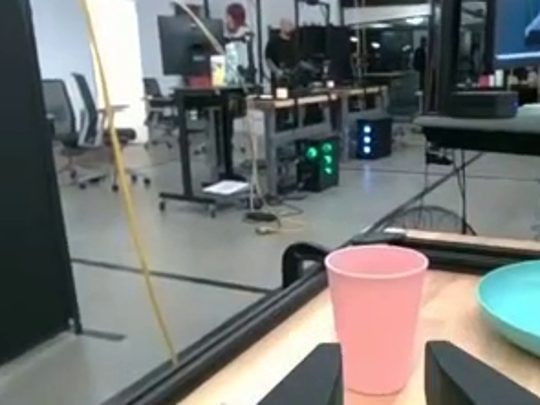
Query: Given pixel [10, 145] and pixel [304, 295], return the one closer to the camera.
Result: Pixel [304, 295]
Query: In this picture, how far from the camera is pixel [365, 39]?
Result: 540 centimeters
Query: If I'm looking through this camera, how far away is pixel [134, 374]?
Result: 233 centimeters
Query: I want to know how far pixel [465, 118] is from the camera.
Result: 124 centimeters
